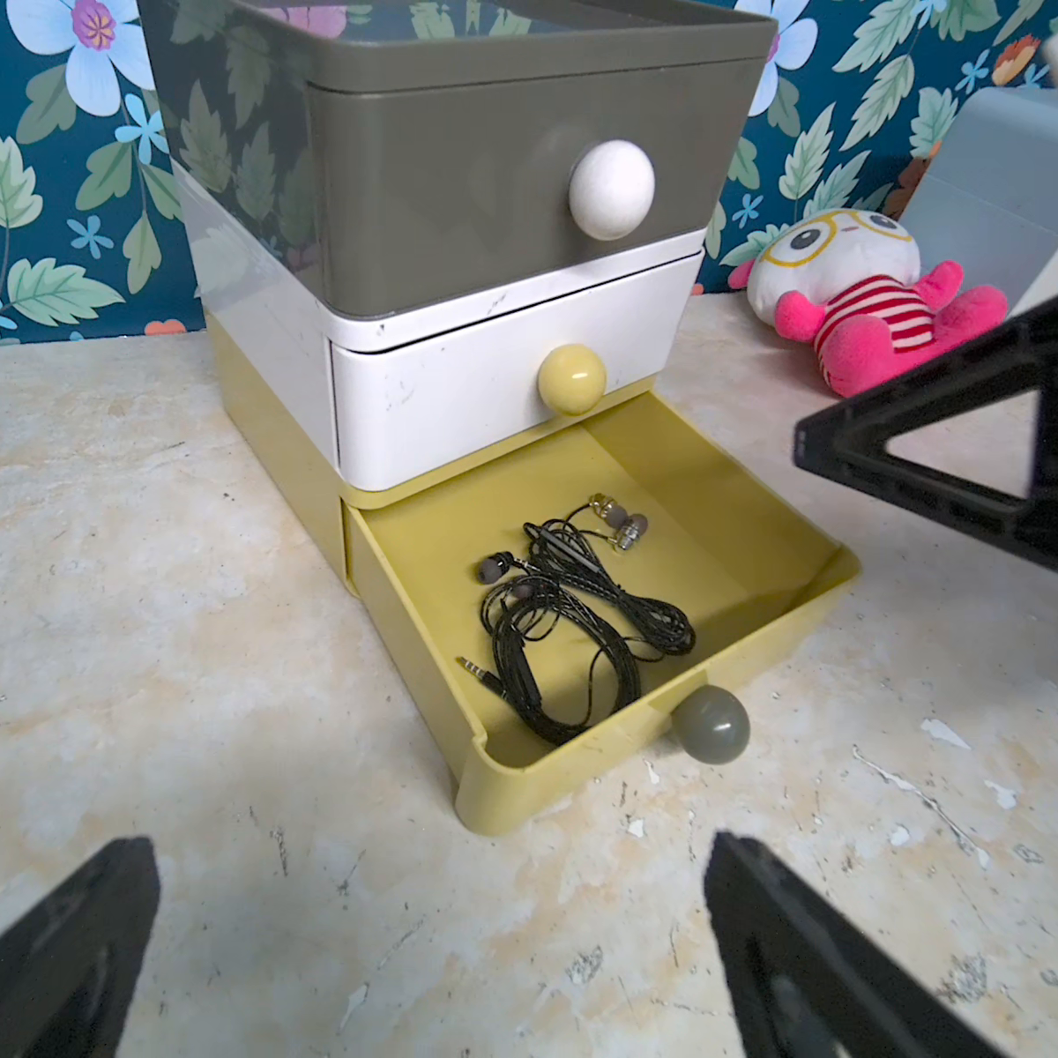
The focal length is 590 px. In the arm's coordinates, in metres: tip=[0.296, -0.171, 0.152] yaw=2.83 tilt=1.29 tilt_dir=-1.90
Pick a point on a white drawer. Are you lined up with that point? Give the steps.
White drawer: pixel (432, 398)
Spot straight below the gripper: (412, 1035)
Gap right in the picture: about -0.004 m
Gap up in the picture: about 0.168 m
Picture right, in the arm's axes = (cos(yaw), sin(yaw)) = (cos(2.83), sin(2.83)) = (-0.952, 0.307)
Picture up, in the arm's axes = (-sin(yaw), cos(yaw)) = (-0.307, -0.952)
Move = gap right * picture right + gap up * picture up = -0.004 * (-0.952, 0.307) + 0.168 * (-0.307, -0.952) = (-0.048, -0.161) m
Target = tip + move = (0.296, -0.171) + (-0.048, -0.161) = (0.248, -0.332) m
Length of the move = sqrt((-0.048)^2 + (-0.161)^2) = 0.168 m
Lined up (within 0.02 m)? 0.168 >= 0.02, so no
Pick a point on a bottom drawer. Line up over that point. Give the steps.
Bottom drawer: pixel (732, 556)
Spot straight below the gripper: (412, 1035)
Gap right in the picture: about 0.163 m
Gap up in the picture: about 0.188 m
Picture right, in the arm's axes = (cos(yaw), sin(yaw)) = (cos(2.83), sin(2.83)) = (-0.952, 0.307)
Picture up, in the arm's axes = (-sin(yaw), cos(yaw)) = (-0.307, -0.952)
Move = gap right * picture right + gap up * picture up = 0.163 * (-0.952, 0.307) + 0.188 * (-0.307, -0.952) = (-0.213, -0.129) m
Target = tip + move = (0.296, -0.171) + (-0.213, -0.129) = (0.083, -0.300) m
Length of the move = sqrt((-0.213)^2 + (-0.129)^2) = 0.249 m
Lined up before moving (within 0.02 m)? 0.249 >= 0.02, so no
